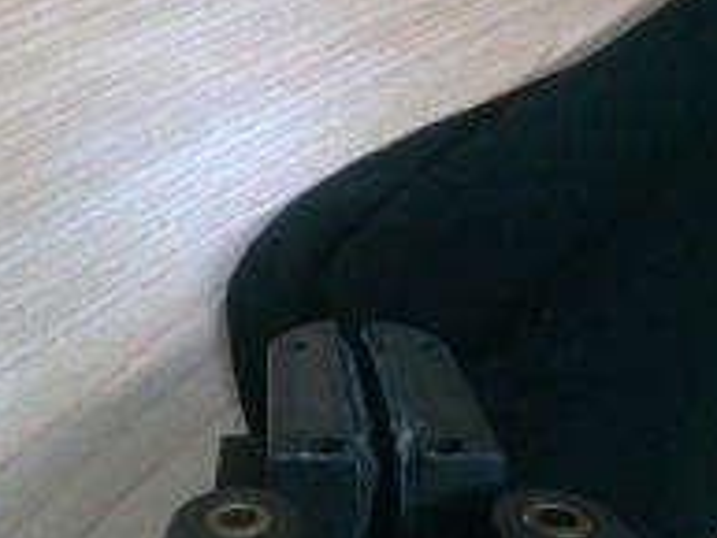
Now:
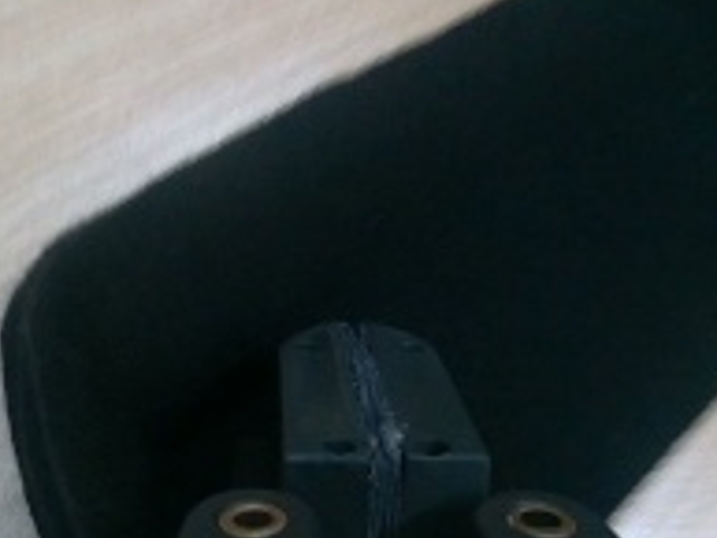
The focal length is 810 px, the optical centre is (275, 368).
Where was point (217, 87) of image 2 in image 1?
[383, 58]
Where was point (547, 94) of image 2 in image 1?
[671, 93]
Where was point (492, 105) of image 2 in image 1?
[622, 99]
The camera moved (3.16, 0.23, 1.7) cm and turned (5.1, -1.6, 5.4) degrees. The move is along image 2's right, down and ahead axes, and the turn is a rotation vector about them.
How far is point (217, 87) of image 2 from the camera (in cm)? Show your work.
Same point in image 1: (383, 58)
Lens distortion: small
Corrected for the turn = (383, 58) rotated by (-5.1, 1.6, -5.4) degrees = (377, 128)
Disparity in x = 377 - 217 = 160 px
Pixels from centre = 377 - 275 = 102 px
Depth = (focal length × move right - pixels from centre × move ahead) / disparity = (810 × 3.16 - 102 × 1.7) / 160 = (2559.6 - 173.4) / 160 = 2386.2 / 160 = 14.9 cm
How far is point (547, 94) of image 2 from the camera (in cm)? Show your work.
Same point in image 1: (671, 93)
Lens distortion: small
Corrected for the turn = (671, 93) rotated by (-5.1, 1.6, -5.4) degrees = (664, 132)
Disparity in x = 664 - 547 = 117 px
Pixels from centre = 664 - 275 = 389 px
Depth = (focal length × move right - pixels from centre × move ahead) / disparity = (810 × 3.16 - 389 × 1.7) / 117 = (2559.6 - 661.3) / 117 = 1898.3 / 117 = 16.2 cm
